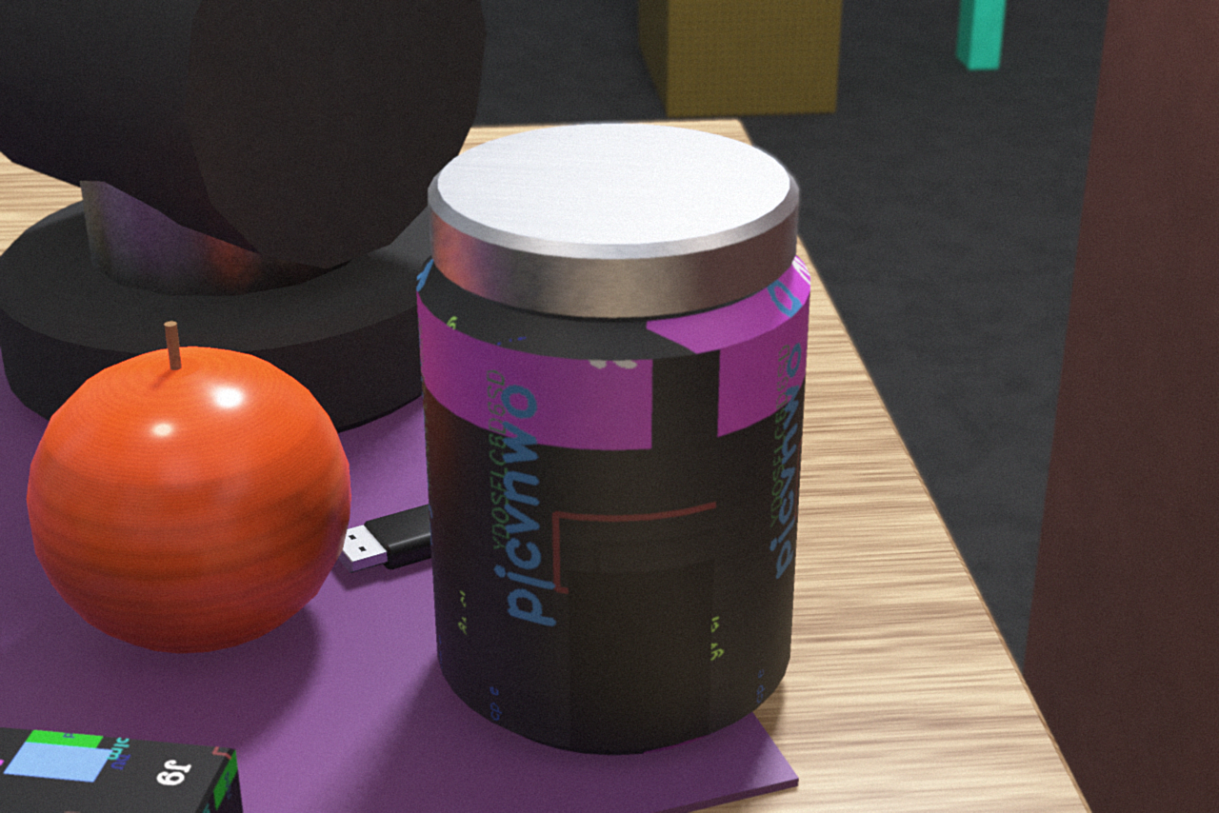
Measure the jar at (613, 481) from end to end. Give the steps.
Physical span ≈ 12.7 cm
Edge pixels: (613, 124), (613, 755)
Span in the image = 755 − 124 = 631 px
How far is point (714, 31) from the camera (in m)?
3.337
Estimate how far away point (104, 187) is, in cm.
46.9
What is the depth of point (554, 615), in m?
0.334
